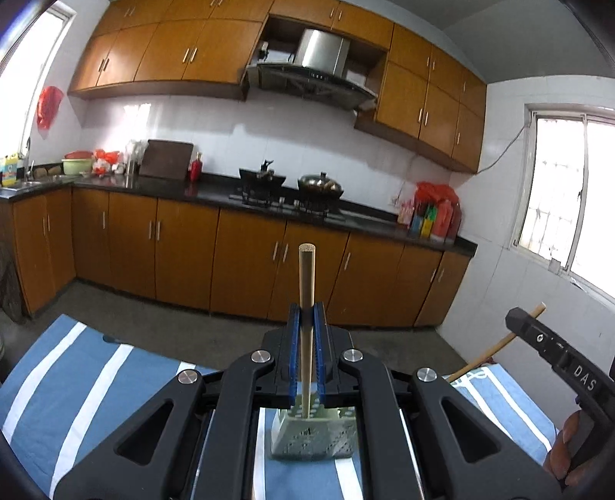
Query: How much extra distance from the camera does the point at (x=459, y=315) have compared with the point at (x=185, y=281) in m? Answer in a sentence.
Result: It's 0.37 metres deeper.
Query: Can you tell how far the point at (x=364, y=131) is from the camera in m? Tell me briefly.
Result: 1.73 metres from the camera.
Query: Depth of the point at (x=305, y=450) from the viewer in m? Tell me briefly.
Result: 0.23 metres from the camera.
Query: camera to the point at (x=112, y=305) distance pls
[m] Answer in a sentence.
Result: The point at (x=112, y=305) sits about 1.13 metres away.
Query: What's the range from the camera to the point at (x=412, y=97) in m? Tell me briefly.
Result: Approximately 1.36 metres.
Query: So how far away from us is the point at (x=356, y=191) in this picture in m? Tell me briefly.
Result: Looks like 1.90 metres.
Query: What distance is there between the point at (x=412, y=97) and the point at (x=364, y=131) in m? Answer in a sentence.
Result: The distance is about 0.51 metres.
